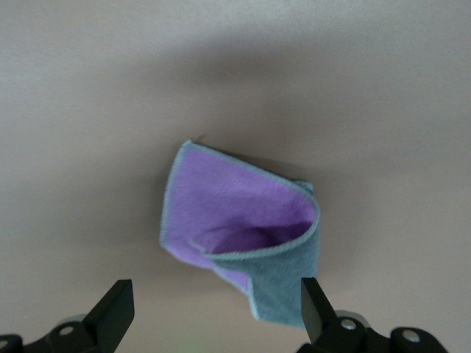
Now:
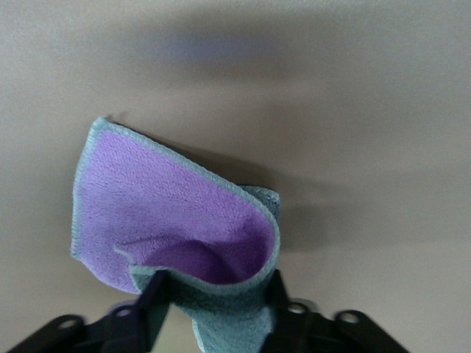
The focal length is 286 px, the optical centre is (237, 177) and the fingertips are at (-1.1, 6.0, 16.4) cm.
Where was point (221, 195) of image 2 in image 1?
[275, 187]
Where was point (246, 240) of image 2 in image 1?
[294, 218]
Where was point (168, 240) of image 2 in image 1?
[232, 227]
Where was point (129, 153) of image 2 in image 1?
[207, 163]
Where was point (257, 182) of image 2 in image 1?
[297, 177]
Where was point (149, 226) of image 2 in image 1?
[218, 217]
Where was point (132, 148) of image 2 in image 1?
[208, 160]
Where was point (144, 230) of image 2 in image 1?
[214, 220]
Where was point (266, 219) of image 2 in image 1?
[309, 200]
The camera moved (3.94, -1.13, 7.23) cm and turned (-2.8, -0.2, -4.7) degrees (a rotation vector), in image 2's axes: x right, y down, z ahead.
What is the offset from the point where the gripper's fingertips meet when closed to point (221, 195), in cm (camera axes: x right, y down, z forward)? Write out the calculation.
Match in image 1: (275, 187)
Lens distortion: small
Corrected for the turn = (275, 187) rotated by (2.8, 0.2, 4.7) degrees = (276, 176)
Parallax in x = 276 − 221 = 55 px
Pixels from centre = 276 − 237 = 39 px
Depth = (focal length × move right − pixels from centre × move ahead) ÷ parallax = (286 × 3.94 − 39 × 7.23) ÷ 55 = (1126.84 − 281.97) ÷ 55 = 844.87 ÷ 55 = 15.4 cm
Right of the camera = (x − centre x) × depth ÷ focal length = (221 − 237) × 15.4 ÷ 286 = -0.9 cm
Down from the camera = (y − centre y) × depth ÷ focal length = (195 − 177) × 15.4 ÷ 286 = 1.0 cm
From the fingertips = (right, down, depth) − fingertips = (-0.9, 1.0, 15.4) − (-1.1, 6.0, 16.4) = (0.2, -5.0, -1.0) cm
Between the fingers? no
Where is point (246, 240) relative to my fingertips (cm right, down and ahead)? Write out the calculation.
Match in image 1: (294, 218)
Lens distortion: small
Corrected for the turn = (294, 218) rotated by (2.8, 0.2, 4.7) degrees = (292, 208)
Parallax in x = 292 − 246 = 46 px
Pixels from centre = 292 − 237 = 55 px
Depth = (focal length × move right − pixels from centre × move ahead) ÷ parallax = (286 × 3.94 − 55 × 7.23) ÷ 46 = (1126.84 − 397.65) ÷ 46 = 729.19 ÷ 46 = 15.9 cm
Right of the camera = (x − centre x) × depth ÷ focal length = (246 − 237) × 15.9 ÷ 286 = 0.5 cm
Down from the camera = (y − centre y) × depth ÷ focal length = (240 − 177) × 15.9 ÷ 286 = 3.5 cm
From the fingertips = (right, down, depth) − fingertips = (0.5, 3.5, 15.9) − (-1.1, 6.0, 16.4) = (1.6, -2.5, -0.5) cm
Between the fingers? no
